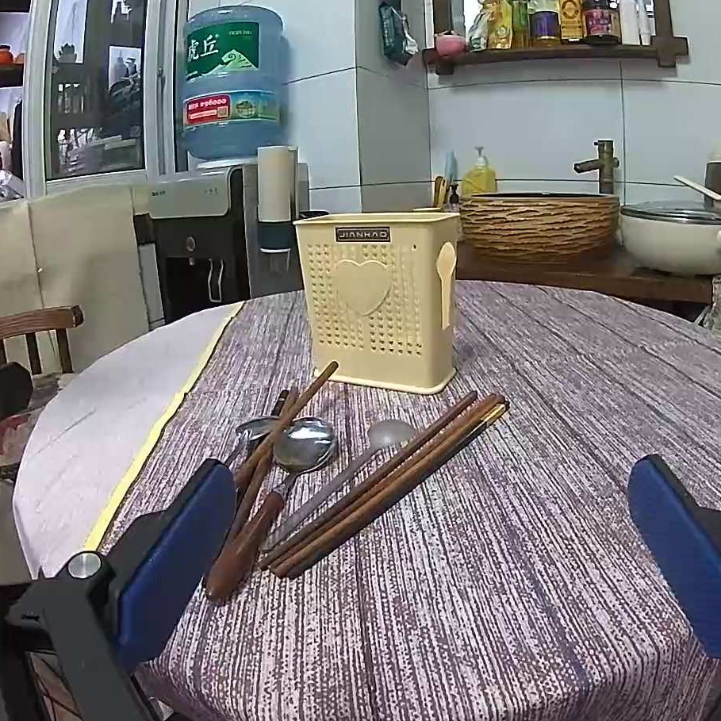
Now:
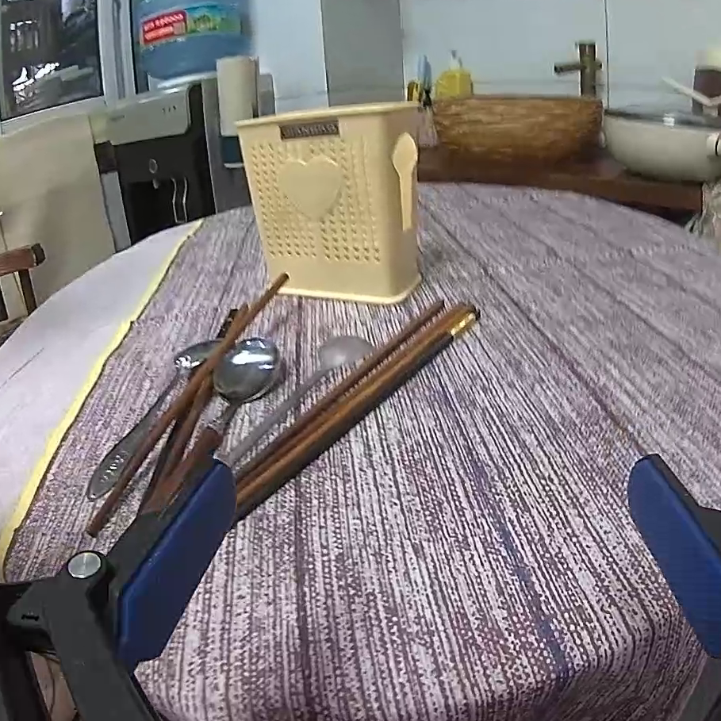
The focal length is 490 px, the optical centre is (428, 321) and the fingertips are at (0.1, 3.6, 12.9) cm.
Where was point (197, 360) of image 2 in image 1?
[258, 433]
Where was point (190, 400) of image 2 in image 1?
[253, 468]
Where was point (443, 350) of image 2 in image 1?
[478, 435]
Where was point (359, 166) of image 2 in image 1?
[407, 270]
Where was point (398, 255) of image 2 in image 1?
[437, 350]
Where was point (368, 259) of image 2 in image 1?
[410, 353]
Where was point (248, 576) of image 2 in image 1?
[317, 613]
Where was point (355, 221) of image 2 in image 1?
[401, 319]
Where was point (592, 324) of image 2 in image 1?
[608, 413]
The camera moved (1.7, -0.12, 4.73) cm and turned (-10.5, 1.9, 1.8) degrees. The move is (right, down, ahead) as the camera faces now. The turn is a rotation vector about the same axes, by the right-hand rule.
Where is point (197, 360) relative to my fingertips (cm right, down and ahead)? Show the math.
Same point in image 1: (258, 433)
Lens distortion: too large to triangulate
Estimated depth ≈ 29.3 cm
Right of the camera ≈ -15.0 cm
Down from the camera ≈ 2.6 cm
From the fingertips = (right, down, depth) - fingertips = (-15.0, 2.6, 29.3) - (0.1, 3.6, 12.9) = (-15.1, -1.0, 16.4) cm
Between the fingers? no
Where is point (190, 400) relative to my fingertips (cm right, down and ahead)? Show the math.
Same point in image 1: (253, 468)
Lens distortion: too large to triangulate
Estimated depth ≈ 26.4 cm
Right of the camera ≈ -14.2 cm
Down from the camera ≈ 4.7 cm
From the fingertips = (right, down, depth) - fingertips = (-14.2, 4.7, 26.4) - (0.1, 3.6, 12.9) = (-14.3, 1.1, 13.5) cm
Between the fingers? no
